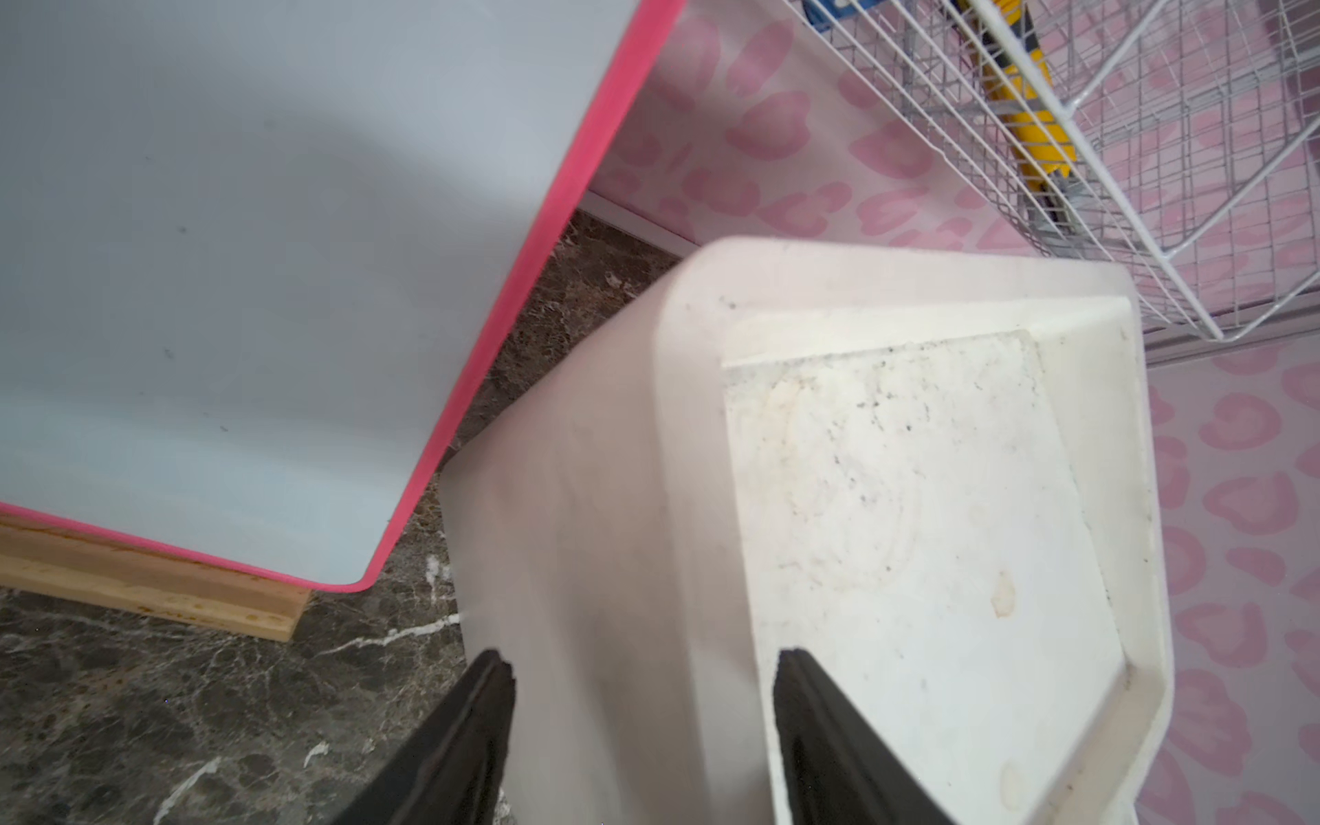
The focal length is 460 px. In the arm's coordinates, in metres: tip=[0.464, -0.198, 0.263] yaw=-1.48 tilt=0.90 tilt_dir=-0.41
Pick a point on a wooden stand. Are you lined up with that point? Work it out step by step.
Wooden stand: pixel (121, 588)
Spot straight below the gripper: (645, 672)
Offset right in the picture ≈ -0.136 m
Offset up in the picture ≈ 0.011 m
Picture right, in the arm's axes = (cos(yaw), sin(yaw)) = (cos(-1.48), sin(-1.48)) = (0.091, -0.996)
Picture up, in the arm's axes = (-sin(yaw), cos(yaw)) = (0.996, 0.091)
Move = offset right * picture right + offset up * picture up = -0.136 * (0.091, -0.996) + 0.011 * (0.996, 0.091) = (-0.001, 0.136) m
Goal = tip + move = (0.464, -0.198) + (-0.001, 0.136) = (0.463, -0.062) m
Length of the move = sqrt((-0.001)^2 + 0.136^2) = 0.136 m
Lined up (within 0.02 m)? 0.136 >= 0.02, so no
